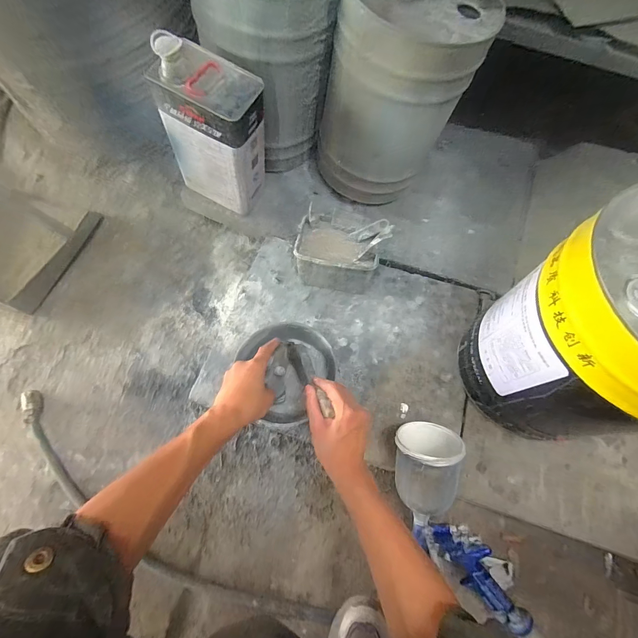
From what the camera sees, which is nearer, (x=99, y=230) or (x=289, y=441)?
(x=289, y=441)

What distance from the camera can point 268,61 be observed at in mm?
529

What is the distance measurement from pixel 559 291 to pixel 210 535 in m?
0.654

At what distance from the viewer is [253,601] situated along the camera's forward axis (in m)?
0.518

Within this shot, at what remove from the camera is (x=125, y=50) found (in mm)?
588

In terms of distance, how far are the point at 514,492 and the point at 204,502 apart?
1.783 feet

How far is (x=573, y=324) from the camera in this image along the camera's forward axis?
0.336 m

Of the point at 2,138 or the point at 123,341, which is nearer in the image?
the point at 123,341

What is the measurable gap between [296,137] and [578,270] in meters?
0.601

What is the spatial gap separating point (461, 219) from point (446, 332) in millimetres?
281

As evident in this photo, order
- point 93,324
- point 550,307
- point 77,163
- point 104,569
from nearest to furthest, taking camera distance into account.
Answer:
point 104,569 < point 550,307 < point 93,324 < point 77,163

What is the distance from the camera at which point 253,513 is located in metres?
0.568

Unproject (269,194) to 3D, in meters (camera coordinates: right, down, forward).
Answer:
(-0.119, -0.297, 0.750)

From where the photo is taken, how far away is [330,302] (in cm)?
64.9

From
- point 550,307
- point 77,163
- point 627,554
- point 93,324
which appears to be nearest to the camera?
point 550,307

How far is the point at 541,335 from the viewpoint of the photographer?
384 millimetres

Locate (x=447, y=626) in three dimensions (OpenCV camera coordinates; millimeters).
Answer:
(106, 255, 260)

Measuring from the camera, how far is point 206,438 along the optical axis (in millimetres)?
332

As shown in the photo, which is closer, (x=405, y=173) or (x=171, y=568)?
(x=171, y=568)

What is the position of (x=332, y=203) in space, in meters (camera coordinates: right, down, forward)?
(0.034, -0.282, 0.764)

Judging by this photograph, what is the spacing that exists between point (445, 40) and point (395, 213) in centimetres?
32.9

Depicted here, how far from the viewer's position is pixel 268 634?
0.803 feet

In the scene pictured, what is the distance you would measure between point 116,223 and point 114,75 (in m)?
0.293
